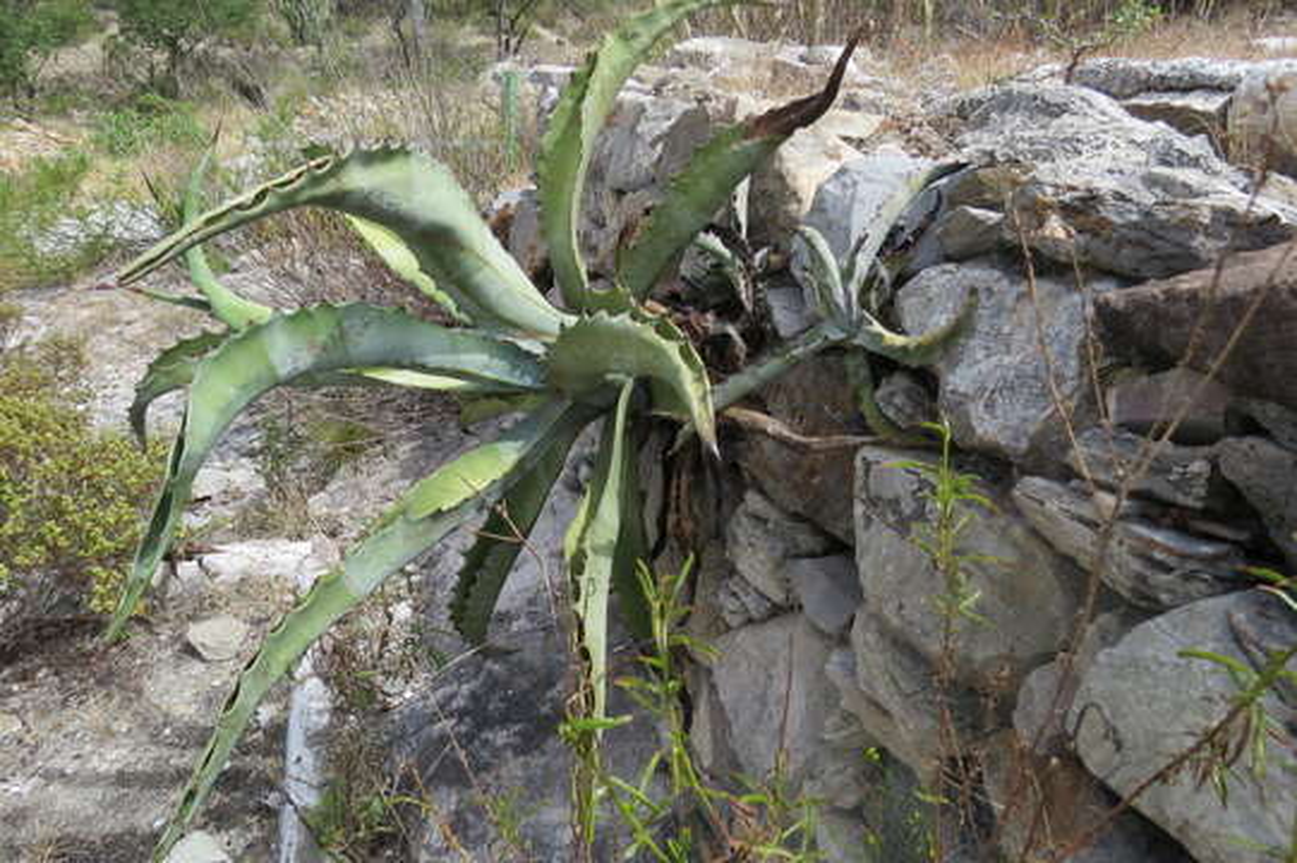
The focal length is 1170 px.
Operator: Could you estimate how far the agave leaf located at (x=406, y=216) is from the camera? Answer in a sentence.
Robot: It's roughly 5.7ft from the lens.
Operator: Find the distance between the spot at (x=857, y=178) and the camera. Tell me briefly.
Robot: Around 6.5ft.
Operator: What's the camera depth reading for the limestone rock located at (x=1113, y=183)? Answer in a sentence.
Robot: The camera is 5.2ft from the limestone rock located at (x=1113, y=183).
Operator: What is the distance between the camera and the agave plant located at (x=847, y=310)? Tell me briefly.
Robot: Roughly 5.7ft.
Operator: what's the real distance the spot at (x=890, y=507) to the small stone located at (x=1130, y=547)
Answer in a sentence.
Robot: They're about 1.2ft apart.
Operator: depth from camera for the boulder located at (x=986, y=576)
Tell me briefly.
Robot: Estimated at 4.9ft.
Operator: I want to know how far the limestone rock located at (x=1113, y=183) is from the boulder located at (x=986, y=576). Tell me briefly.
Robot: Around 1.9ft.
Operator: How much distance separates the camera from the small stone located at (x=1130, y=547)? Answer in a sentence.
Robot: Its depth is about 4.4ft.
